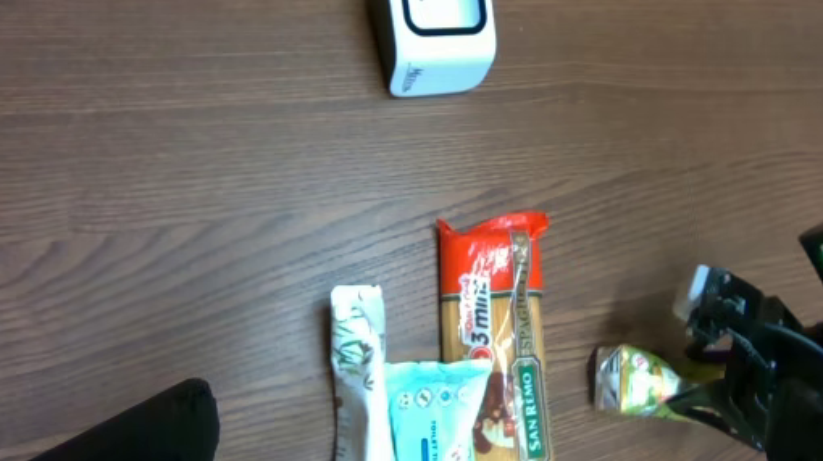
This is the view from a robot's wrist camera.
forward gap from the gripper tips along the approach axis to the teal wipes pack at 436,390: 0.21m
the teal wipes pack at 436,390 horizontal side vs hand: left
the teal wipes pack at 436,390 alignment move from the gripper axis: left: 0.03m and down: 0.20m
